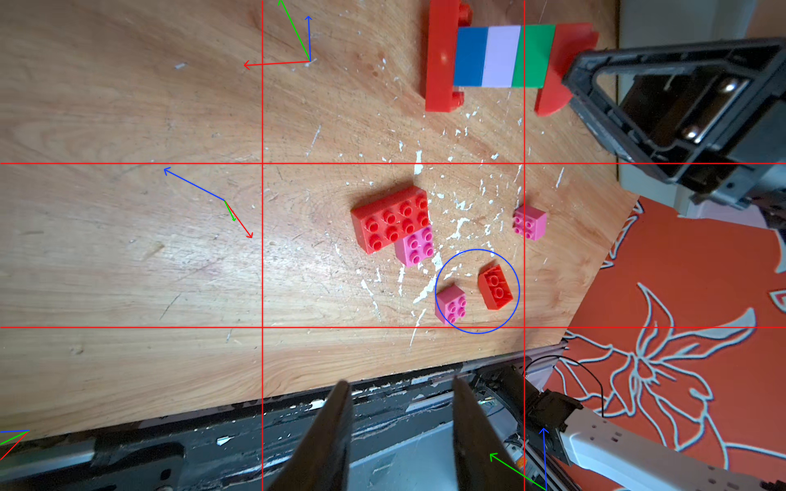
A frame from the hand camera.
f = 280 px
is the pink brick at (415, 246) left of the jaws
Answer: No.
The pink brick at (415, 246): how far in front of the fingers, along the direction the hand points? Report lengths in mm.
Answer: 151
